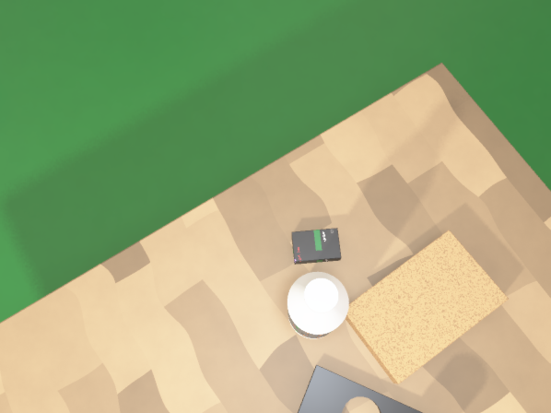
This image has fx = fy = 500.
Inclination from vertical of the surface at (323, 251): 90°
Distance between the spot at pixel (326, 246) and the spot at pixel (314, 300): 18 cm
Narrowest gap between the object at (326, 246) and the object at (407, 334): 5 cm
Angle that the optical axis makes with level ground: 73°
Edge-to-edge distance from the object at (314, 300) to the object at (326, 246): 3 cm
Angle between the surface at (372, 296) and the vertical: 90°
